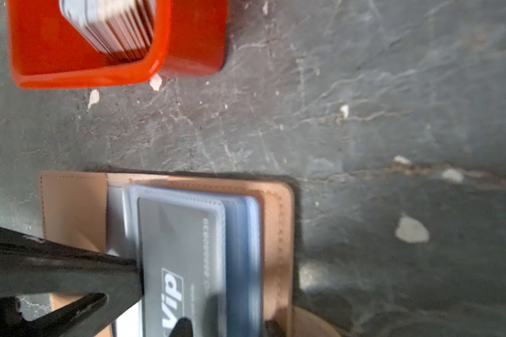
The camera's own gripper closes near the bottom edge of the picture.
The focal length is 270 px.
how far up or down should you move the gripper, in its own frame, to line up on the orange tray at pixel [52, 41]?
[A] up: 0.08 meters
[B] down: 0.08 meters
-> A
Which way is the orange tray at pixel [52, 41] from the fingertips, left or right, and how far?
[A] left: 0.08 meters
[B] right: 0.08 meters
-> A
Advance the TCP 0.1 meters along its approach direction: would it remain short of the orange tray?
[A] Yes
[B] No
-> B
